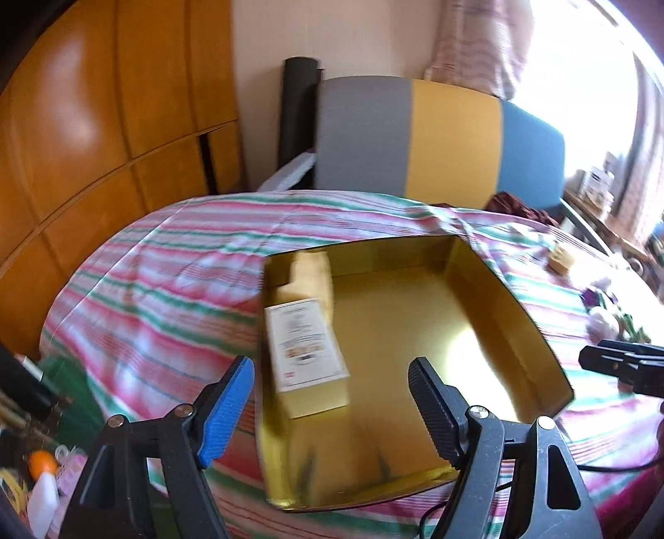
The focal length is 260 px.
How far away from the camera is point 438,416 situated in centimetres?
7.6

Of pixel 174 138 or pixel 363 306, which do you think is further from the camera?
pixel 174 138

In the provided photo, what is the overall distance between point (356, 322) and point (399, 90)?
37.67 inches

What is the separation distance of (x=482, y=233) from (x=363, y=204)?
0.25m

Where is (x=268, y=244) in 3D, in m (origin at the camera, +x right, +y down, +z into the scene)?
(-0.103, -0.076, 0.416)

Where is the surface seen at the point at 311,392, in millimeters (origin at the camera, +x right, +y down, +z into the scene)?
(-15, 78, 182)

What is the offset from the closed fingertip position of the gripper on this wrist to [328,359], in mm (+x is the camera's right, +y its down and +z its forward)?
(-1, 20, 62)

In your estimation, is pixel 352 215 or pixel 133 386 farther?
pixel 352 215

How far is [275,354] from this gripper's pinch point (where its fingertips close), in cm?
8.3

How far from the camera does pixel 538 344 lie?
19.7cm

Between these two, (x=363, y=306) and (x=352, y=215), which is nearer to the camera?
(x=363, y=306)

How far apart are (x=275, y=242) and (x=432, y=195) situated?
75.9 centimetres

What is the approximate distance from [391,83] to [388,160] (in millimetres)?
337

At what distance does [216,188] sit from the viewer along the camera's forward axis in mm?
1052

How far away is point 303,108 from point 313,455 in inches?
46.25

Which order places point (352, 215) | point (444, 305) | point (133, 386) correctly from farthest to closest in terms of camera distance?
point (352, 215)
point (444, 305)
point (133, 386)

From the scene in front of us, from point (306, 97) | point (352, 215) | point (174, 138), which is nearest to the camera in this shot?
point (352, 215)

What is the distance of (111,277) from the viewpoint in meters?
0.37

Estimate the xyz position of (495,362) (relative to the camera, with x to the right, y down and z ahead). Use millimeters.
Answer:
(186, 82, 236)

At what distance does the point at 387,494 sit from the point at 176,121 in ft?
3.84

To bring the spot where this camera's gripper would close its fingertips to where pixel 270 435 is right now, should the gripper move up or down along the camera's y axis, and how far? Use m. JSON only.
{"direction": "down", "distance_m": 0.075}

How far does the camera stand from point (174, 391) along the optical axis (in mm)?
220

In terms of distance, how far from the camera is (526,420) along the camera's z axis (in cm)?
17.9

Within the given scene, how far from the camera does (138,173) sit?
2.002 feet

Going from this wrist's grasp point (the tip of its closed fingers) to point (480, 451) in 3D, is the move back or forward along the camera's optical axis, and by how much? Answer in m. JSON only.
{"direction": "back", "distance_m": 0.079}

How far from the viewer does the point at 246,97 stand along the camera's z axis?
1.02 m

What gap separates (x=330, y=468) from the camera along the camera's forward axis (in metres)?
0.17
